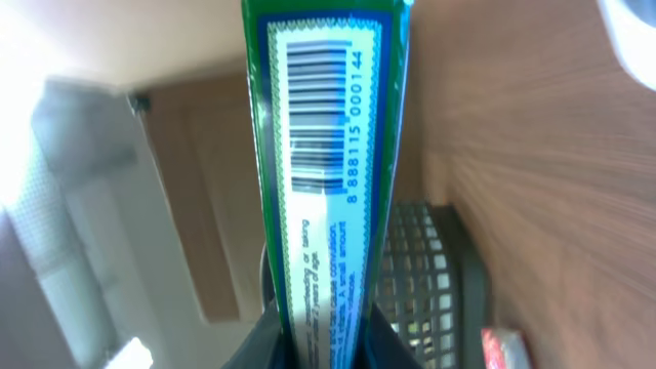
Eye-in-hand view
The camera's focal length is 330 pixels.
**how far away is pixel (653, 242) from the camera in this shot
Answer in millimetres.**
156 millimetres

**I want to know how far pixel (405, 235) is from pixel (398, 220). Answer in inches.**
1.3 inches

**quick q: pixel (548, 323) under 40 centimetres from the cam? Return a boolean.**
True

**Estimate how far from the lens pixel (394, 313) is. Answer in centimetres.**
43.1 centimetres

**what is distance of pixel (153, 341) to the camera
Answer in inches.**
116.0 inches

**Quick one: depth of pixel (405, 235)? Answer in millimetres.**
468 millimetres

